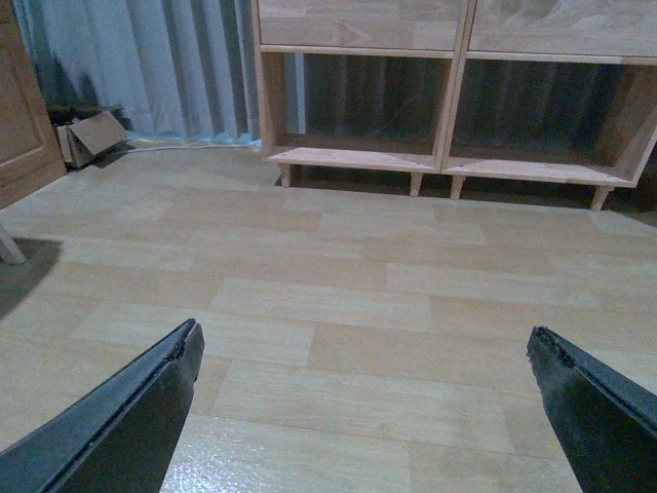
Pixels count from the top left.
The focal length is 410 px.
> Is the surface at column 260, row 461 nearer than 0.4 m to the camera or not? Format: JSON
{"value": false}
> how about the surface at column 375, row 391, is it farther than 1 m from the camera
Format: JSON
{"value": false}
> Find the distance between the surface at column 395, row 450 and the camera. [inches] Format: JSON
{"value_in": 24.4}
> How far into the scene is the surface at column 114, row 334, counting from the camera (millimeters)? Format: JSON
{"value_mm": 826}
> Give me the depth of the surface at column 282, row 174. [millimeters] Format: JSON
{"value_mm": 1418}
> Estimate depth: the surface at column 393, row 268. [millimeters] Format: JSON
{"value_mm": 1027}
